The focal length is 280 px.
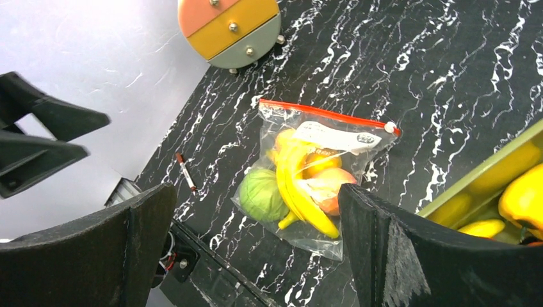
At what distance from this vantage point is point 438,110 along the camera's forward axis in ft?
1.58

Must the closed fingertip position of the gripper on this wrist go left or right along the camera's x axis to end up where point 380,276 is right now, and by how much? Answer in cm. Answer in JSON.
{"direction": "right", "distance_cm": 4.6}

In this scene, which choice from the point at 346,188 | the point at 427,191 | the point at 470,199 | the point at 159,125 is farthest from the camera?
the point at 159,125

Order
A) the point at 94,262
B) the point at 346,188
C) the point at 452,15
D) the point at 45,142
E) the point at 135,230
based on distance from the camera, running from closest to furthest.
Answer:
the point at 94,262 → the point at 135,230 → the point at 346,188 → the point at 45,142 → the point at 452,15

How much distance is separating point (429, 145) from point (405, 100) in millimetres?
104

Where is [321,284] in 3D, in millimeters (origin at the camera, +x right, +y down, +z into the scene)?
(82, 210, 454)

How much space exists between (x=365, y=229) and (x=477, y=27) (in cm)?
59.3

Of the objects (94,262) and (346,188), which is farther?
(346,188)

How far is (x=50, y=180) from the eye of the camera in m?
0.70

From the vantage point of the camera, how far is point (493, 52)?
1.568ft

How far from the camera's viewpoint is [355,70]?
1.978 feet

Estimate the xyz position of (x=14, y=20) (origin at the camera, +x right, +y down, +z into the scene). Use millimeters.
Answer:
(-527, -278, 564)

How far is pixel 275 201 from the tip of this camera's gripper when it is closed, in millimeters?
330

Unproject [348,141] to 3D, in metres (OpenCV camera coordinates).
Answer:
(0.118, -0.023, 0.429)

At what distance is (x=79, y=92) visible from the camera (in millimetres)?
683

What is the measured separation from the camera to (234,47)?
699 mm

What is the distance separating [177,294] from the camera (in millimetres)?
580

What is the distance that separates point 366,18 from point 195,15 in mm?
396

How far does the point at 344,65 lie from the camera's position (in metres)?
0.62

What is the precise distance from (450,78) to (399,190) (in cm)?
22.8

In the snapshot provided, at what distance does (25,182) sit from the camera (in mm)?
281

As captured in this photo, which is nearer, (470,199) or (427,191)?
(470,199)

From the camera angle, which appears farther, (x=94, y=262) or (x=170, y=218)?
(x=170, y=218)

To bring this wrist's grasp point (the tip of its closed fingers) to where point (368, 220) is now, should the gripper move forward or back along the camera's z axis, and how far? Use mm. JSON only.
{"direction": "back", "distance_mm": 43}

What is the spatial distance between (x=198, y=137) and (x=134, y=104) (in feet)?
0.71

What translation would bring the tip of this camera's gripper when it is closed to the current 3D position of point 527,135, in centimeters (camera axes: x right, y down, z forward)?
(25.6, -3.7, 11.7)

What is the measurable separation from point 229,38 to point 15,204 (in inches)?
25.99
